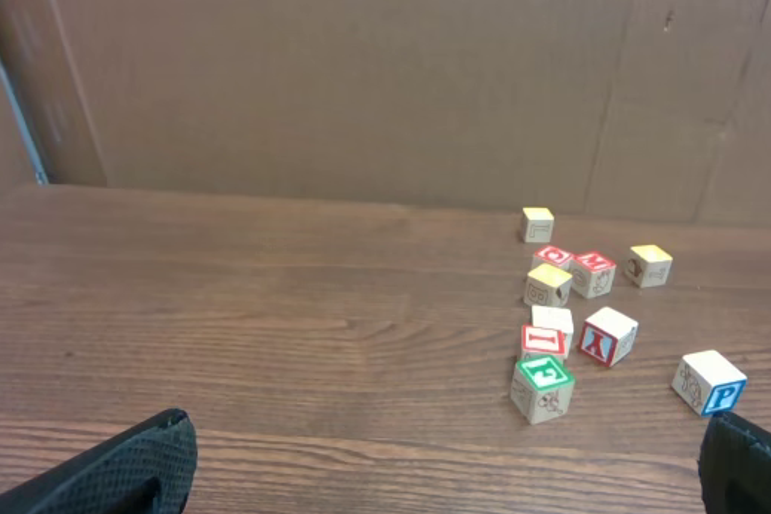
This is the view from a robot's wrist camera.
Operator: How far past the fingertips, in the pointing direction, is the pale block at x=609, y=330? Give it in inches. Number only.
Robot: 9.2
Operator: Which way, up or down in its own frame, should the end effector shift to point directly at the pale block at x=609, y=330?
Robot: down
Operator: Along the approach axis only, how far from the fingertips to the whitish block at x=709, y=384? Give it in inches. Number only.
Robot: 7.2
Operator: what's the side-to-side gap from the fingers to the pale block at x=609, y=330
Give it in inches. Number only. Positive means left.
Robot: -5.0
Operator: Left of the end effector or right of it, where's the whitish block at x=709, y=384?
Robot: right
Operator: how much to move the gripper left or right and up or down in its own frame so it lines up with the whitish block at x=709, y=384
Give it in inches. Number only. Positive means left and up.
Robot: (-7.0, -5.4)
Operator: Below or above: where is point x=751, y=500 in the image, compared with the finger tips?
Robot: below
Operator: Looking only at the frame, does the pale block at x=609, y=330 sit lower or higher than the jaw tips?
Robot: higher
